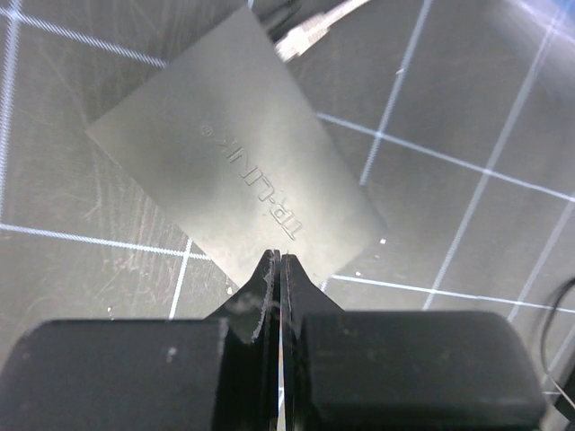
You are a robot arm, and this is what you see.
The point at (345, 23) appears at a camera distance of 20.9 centimeters.
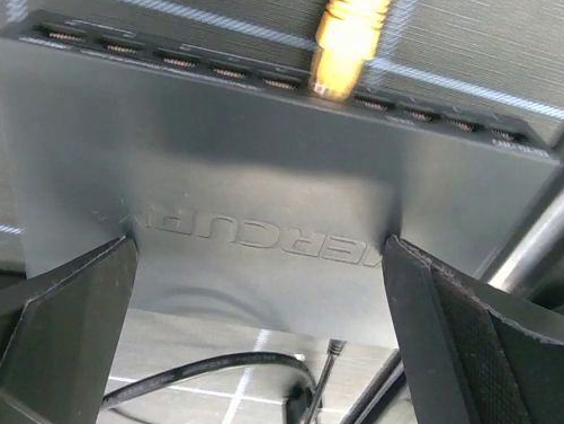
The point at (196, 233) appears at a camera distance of 14.3 centimeters.
